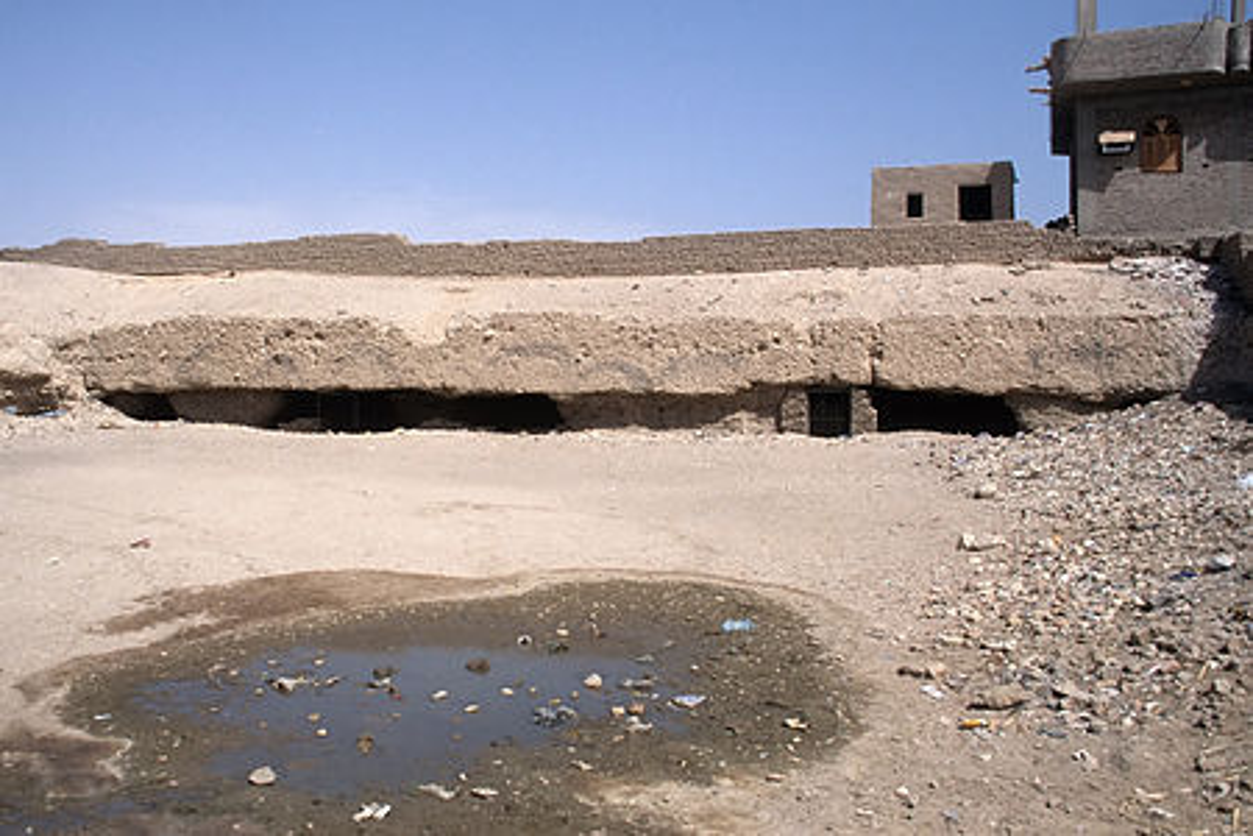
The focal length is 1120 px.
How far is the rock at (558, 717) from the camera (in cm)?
485.9
